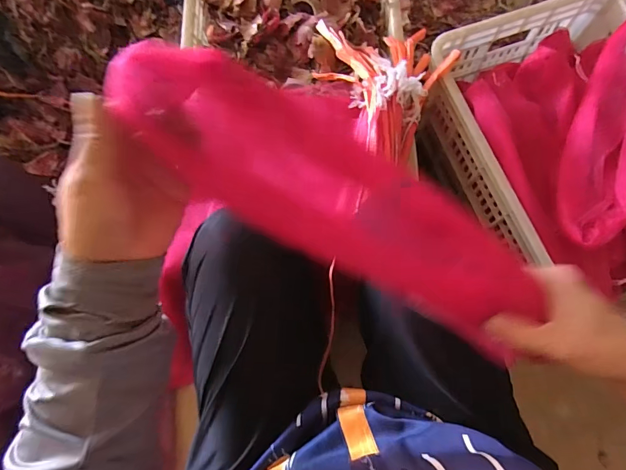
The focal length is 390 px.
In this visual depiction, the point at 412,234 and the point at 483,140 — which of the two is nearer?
the point at 412,234

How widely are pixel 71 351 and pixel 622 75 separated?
76.8cm

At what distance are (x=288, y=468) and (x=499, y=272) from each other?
0.266 meters

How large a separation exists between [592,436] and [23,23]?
127.3 centimetres

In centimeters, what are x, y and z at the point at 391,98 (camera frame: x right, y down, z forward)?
(11.5, -19.6, 55.2)

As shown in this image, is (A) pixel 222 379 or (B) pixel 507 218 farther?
(B) pixel 507 218

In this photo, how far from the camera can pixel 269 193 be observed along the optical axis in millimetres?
307

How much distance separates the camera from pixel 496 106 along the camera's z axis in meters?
0.563

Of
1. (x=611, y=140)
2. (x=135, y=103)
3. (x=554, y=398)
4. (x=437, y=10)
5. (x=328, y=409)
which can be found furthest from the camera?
(x=437, y=10)

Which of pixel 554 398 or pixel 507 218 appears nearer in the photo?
pixel 507 218

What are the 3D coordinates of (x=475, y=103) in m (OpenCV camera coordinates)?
(0.250, -0.201, 0.576)

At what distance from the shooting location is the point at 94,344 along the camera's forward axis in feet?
0.871

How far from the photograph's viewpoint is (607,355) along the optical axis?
267 mm

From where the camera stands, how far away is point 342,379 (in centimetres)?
50.9

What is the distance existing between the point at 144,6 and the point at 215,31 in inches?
10.58

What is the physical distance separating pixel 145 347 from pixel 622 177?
2.062 feet

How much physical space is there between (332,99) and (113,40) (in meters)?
0.495

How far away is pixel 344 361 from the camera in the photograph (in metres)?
0.515

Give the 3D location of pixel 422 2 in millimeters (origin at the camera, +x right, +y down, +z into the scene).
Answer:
(286, -602, 988)

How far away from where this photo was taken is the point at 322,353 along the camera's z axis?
460mm

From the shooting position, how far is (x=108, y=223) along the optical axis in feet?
0.856

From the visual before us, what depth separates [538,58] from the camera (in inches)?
23.16

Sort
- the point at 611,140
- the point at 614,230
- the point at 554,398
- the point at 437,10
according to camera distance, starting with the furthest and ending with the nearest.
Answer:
the point at 437,10
the point at 554,398
the point at 611,140
the point at 614,230
